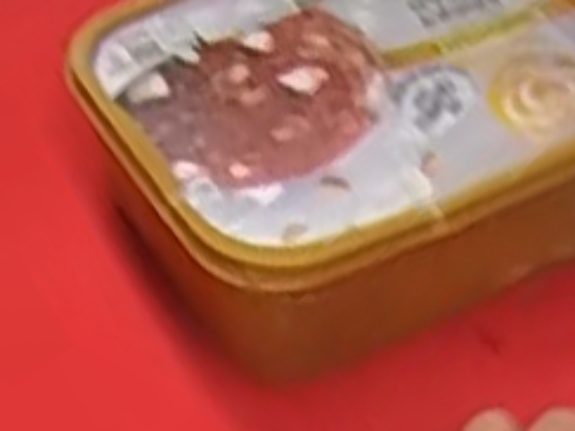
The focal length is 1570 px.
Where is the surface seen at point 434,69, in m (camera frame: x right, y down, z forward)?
(0.054, -0.054, 0.582)

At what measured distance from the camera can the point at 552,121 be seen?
567 millimetres

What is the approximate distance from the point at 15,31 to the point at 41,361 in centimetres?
15.2

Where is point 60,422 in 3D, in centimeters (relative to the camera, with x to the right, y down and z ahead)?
(-8.4, 7.6, 57.6)

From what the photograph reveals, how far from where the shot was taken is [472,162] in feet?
1.802

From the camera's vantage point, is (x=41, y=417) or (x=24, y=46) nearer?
(x=41, y=417)

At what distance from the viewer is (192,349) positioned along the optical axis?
0.586 metres

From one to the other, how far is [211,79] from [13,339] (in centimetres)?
12.3

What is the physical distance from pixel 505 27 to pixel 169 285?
16.3cm

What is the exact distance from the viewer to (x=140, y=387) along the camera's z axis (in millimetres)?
579

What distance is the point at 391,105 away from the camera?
0.569 m

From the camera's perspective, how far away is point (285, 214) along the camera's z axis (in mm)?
533

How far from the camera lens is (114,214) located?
60.6 centimetres

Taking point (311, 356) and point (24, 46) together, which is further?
point (24, 46)

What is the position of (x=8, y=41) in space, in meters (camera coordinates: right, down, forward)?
(-0.118, -0.073, 0.655)

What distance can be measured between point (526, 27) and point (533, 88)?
0.038m

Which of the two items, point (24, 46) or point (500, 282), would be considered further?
point (24, 46)

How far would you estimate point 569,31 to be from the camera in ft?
1.974

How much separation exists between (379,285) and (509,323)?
52 millimetres

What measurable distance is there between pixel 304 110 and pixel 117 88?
70 millimetres

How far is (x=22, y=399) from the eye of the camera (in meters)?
0.578
